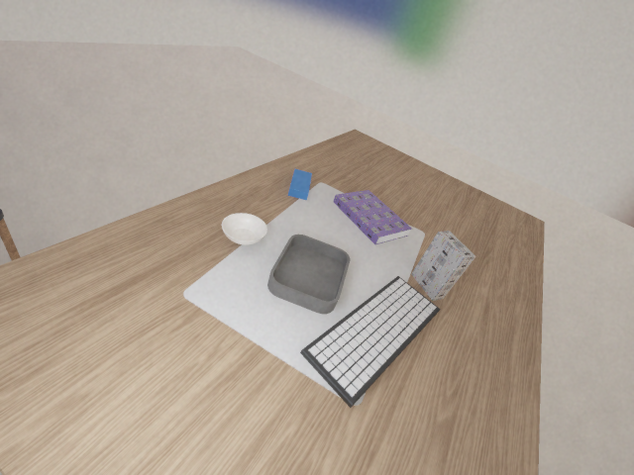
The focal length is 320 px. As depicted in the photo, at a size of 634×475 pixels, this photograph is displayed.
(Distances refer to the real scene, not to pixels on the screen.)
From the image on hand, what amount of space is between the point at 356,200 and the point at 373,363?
56.8cm

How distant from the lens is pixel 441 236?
786 millimetres

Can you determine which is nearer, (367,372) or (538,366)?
(367,372)

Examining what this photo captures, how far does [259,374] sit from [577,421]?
1.900 meters

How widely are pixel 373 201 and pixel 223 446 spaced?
81.4 centimetres

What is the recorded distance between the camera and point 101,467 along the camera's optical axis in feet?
1.375

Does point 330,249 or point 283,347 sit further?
point 330,249

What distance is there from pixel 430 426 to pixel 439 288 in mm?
327

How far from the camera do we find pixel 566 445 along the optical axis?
4.950 feet

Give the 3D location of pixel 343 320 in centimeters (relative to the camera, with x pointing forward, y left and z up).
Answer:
(68.4, -5.6, -17.6)

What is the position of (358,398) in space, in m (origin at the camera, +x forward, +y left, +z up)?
(0.562, -0.072, -0.281)

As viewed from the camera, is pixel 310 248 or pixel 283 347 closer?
pixel 283 347

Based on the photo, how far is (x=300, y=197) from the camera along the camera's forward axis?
3.368 feet

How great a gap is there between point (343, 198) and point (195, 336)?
0.629m

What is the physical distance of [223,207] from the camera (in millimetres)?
900

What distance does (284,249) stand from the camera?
2.534 feet

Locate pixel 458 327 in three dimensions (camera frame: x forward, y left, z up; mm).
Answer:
(780, -342, -217)

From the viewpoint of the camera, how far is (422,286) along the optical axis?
2.800 ft

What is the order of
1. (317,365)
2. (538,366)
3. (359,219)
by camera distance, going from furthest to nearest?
(359,219) → (538,366) → (317,365)

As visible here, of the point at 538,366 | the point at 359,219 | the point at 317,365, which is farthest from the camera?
the point at 359,219

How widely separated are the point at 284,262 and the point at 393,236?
0.371 meters

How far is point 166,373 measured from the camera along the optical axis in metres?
0.528

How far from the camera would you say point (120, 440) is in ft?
1.460
